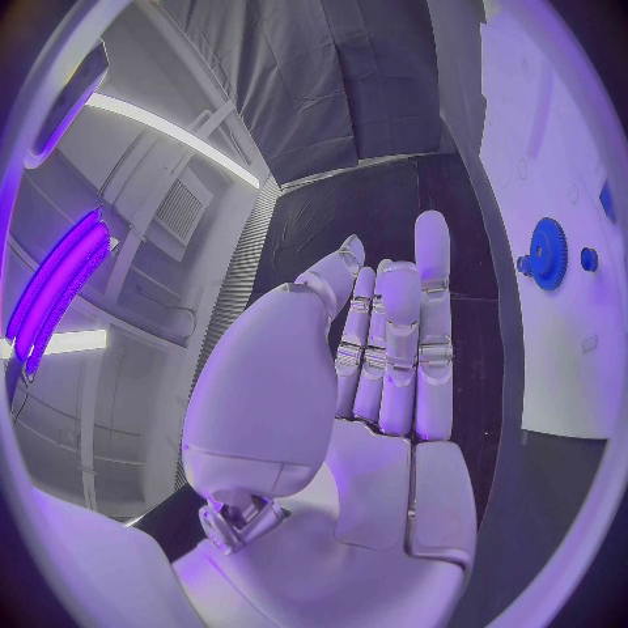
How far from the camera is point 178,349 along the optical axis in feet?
4.123

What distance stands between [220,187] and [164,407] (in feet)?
6.215

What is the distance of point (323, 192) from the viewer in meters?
1.123

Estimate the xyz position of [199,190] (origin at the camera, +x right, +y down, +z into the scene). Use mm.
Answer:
(-1197, -1027, 1402)

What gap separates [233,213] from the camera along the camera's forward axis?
1.604 meters

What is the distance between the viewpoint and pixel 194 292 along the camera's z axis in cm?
135.2

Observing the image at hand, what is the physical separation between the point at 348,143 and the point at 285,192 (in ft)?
1.935

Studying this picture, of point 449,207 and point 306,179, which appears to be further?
point 306,179

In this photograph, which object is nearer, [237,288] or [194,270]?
[237,288]

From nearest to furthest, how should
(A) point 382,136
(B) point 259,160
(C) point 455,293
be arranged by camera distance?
(C) point 455,293
(A) point 382,136
(B) point 259,160

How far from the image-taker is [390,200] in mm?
893

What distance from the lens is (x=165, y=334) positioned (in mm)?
1222

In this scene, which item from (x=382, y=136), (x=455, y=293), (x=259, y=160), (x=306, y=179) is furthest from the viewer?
(x=259, y=160)

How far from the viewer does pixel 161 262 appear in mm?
1212

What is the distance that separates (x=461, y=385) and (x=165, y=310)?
206.7 cm

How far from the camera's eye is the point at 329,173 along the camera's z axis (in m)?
1.184

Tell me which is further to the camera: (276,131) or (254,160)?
(254,160)

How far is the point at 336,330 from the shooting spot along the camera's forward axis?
78.7 centimetres

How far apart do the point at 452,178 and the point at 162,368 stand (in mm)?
2446

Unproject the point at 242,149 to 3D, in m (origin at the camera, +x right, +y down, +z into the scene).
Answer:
(-1.055, -1.891, 1.969)

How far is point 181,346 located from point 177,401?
382 millimetres

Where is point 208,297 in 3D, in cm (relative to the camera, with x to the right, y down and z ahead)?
(-89.2, -12.2, 129.8)

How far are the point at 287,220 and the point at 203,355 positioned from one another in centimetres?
98.8
